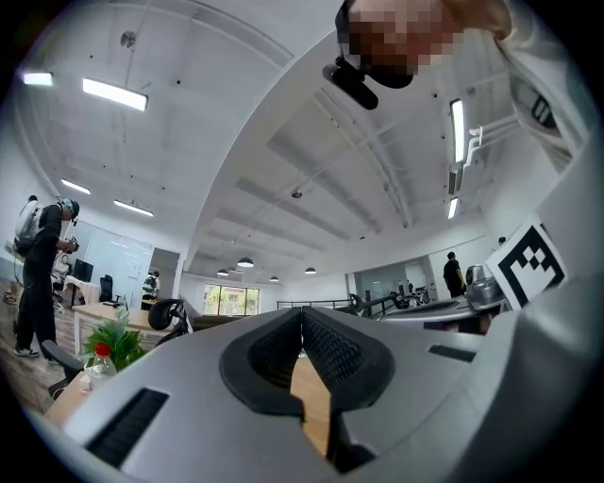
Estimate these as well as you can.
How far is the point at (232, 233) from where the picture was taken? Roughly 5018 mm from the viewpoint.
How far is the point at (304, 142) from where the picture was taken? Roughly 2312 mm from the viewpoint.
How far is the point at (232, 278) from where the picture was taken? Roughly 6894 mm from the viewpoint.
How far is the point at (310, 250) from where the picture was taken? Roughly 7067 mm from the viewpoint.
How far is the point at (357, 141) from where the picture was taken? Roughly 2013 mm from the viewpoint.
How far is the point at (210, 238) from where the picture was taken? Roughly 5194 mm from the viewpoint.
